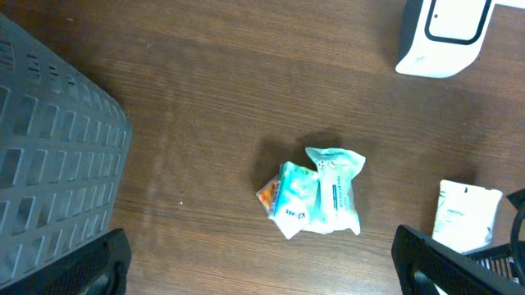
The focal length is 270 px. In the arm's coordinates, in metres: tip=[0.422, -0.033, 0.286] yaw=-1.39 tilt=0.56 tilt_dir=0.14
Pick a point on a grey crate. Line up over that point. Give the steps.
Grey crate: at (66, 129)
Spot straight below the gripper: (257, 193)
Gap right in the image ≈ -0.167 m
Gap up in the image ≈ 0.062 m
Image right, in the arm's axes = (cos(yaw), sin(yaw)) = (cos(-1.39), sin(-1.39)) = (0.180, -0.984)
Image up, in the arm's axes = (-sin(yaw), cos(yaw)) = (0.984, 0.180)
Move = gap right × image right + gap up × image up = -0.167 × (0.180, -0.984) + 0.062 × (0.984, 0.180) = (0.031, 0.175) m
Goal = tip + move = (0.422, -0.033) + (0.031, 0.175) = (0.453, 0.142) m
Length of the move = √(0.031² + 0.175²) = 0.178 m
Lined up to begin with (within 0.02 m)? 0.178 ≥ 0.02, so no
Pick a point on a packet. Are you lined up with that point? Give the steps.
Packet: at (340, 163)
Spot straight below the gripper: (257, 193)
Gap right in the image ≈ 0.108 m
Gap up in the image ≈ 0.041 m
Image right, in the arm's axes = (cos(yaw), sin(yaw)) = (cos(-1.39), sin(-1.39)) = (0.180, -0.984)
Image up, in the arm's axes = (-sin(yaw), cos(yaw)) = (0.984, 0.180)
Move = gap right × image right + gap up × image up = 0.108 × (0.180, -0.984) + 0.041 × (0.984, 0.180) = (0.060, -0.099) m
Goal = tip + move = (0.422, -0.033) + (0.060, -0.099) = (0.482, -0.132) m
Length of the move = √(0.060² + (-0.099)²) = 0.116 m
Lined up (within 0.02 m)? 0.116 ≥ 0.02, so no
